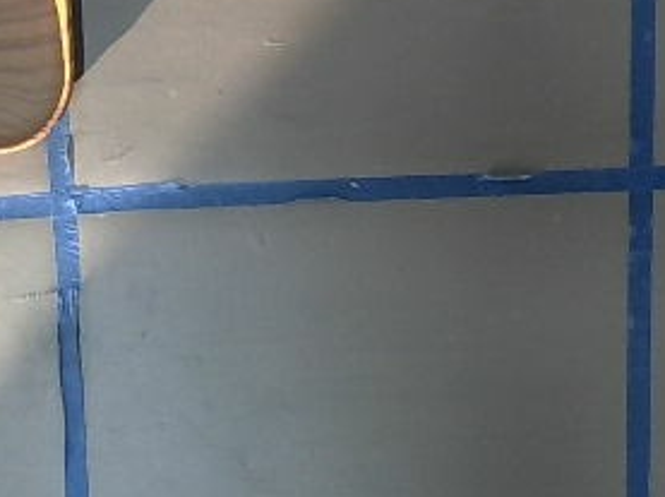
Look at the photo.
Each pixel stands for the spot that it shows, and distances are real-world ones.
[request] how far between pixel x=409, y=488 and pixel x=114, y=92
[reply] 8.3in.
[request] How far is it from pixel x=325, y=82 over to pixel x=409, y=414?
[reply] 5.7in.
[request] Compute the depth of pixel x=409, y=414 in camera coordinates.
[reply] 19.0in.
